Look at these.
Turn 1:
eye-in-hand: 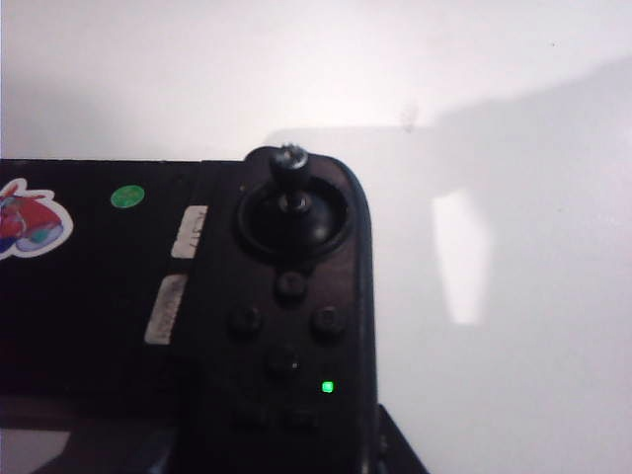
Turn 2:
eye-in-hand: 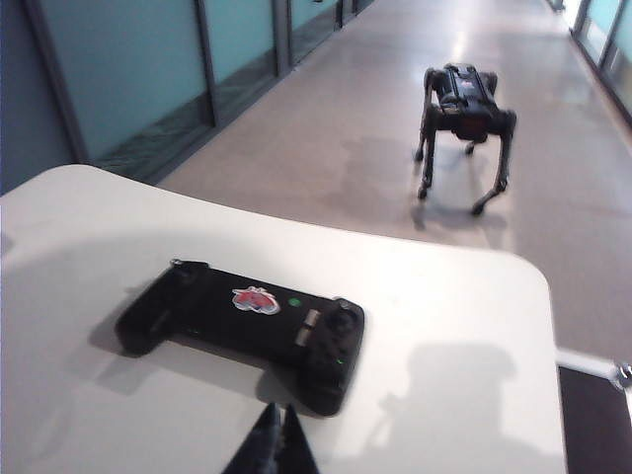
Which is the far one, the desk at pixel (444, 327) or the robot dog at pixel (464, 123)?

robot dog

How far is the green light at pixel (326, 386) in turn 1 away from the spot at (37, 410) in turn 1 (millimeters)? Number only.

66

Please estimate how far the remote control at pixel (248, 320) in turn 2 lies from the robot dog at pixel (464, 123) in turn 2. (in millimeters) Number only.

1421

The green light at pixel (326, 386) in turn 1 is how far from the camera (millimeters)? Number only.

80

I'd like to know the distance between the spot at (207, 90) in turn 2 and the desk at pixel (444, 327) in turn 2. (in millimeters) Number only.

2148

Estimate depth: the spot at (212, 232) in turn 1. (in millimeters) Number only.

106

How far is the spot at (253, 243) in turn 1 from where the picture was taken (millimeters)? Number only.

99

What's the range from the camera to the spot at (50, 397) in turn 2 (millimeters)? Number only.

380

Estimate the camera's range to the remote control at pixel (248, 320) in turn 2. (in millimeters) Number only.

417

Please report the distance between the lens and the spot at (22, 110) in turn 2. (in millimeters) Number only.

1356

